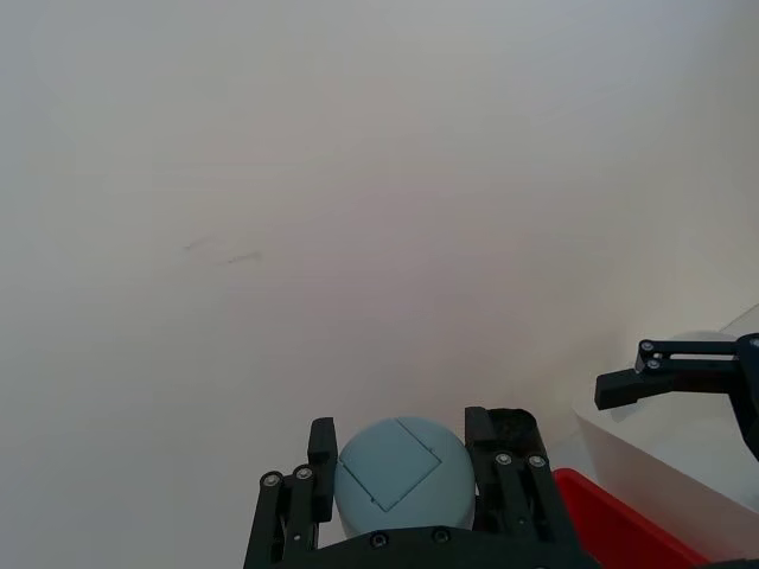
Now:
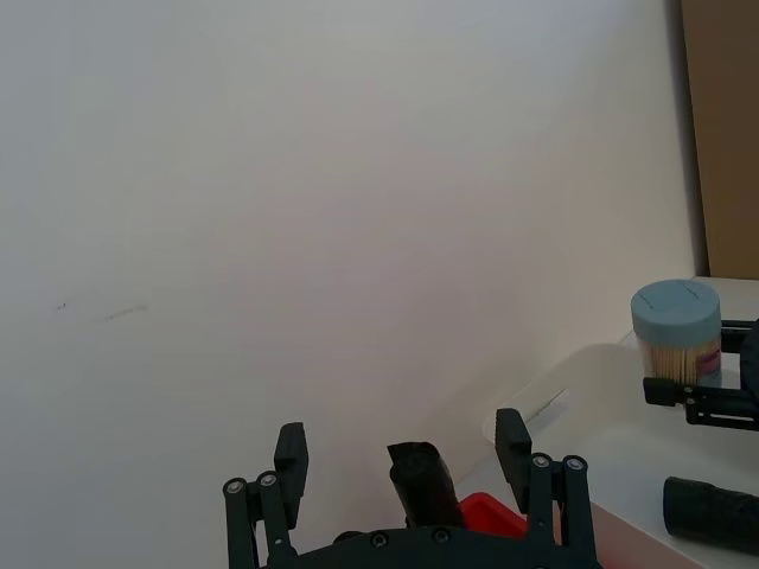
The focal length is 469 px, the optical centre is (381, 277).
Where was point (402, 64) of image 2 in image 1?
[513, 31]
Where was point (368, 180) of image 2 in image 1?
[471, 148]
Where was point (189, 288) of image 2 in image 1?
[299, 240]
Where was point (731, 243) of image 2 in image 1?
out of view
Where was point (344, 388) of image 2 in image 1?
[433, 353]
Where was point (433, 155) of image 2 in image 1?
[536, 127]
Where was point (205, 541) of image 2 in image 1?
hidden
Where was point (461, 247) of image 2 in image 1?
[557, 223]
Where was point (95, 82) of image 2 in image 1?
[231, 36]
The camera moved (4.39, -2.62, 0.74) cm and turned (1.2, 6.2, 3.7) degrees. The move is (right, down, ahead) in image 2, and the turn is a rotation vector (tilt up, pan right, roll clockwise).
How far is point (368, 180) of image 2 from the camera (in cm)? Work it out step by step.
Match in image 1: (471, 148)
Lens distortion: small
With the camera's turn undone = (471, 148) rotated by (-1.2, -6.2, -3.7) degrees = (411, 156)
Disparity in x = 411 - 368 = 43 px
Pixels from centre = 411 - 381 = 30 px
Depth = (focal length * move right - pixels from centre * move ahead) / disparity = (469 * 4.39 - 30 * 0.74) / 43 = (2058.91 - 22.2) / 43 = 2036.71 / 43 = 47.4 cm
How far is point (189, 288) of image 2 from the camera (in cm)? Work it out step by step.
Match in image 1: (299, 240)
Lens distortion: small
With the camera's turn undone = (299, 240) rotated by (-1.2, -6.2, -3.7) degrees = (244, 256)
Disparity in x = 244 - 189 = 55 px
Pixels from centre = 244 - 381 = -137 px
Depth = (focal length * move right - pixels from centre * move ahead) / disparity = (469 * 4.39 - (-137) * 0.74) / 55 = (2058.91 - (-101.38)) / 55 = 2160.29 / 55 = 39.3 cm
